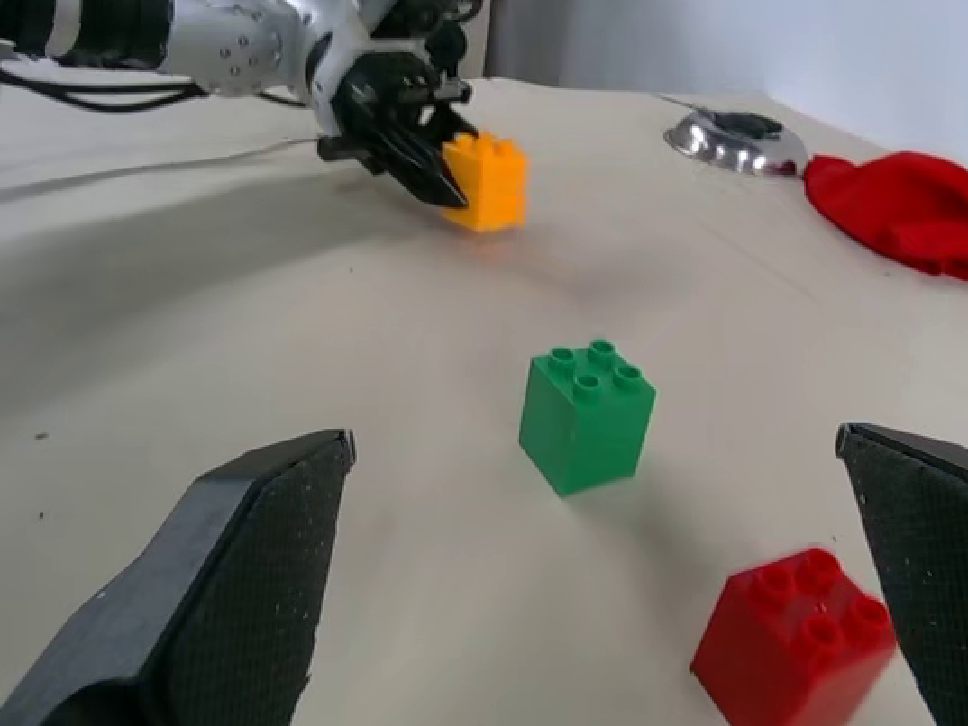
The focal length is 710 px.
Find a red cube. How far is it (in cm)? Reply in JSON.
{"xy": [795, 649], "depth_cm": 15.8}
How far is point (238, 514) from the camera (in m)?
0.07
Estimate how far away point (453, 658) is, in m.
0.18
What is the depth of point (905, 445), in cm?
8.8
